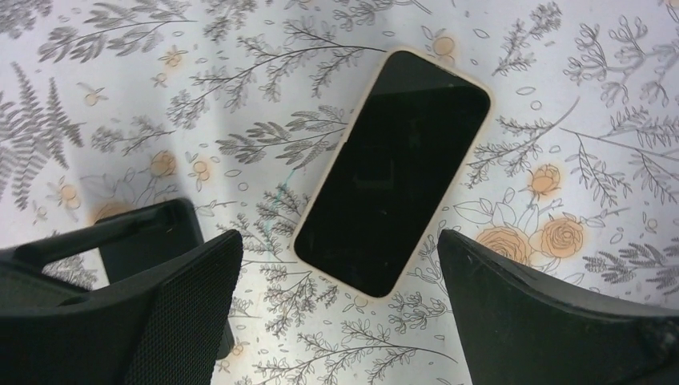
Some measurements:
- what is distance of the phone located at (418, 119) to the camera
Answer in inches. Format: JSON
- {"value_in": 8.4}
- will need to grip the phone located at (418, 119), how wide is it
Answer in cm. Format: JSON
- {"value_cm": 7.4}
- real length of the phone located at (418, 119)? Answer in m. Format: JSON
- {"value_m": 0.149}
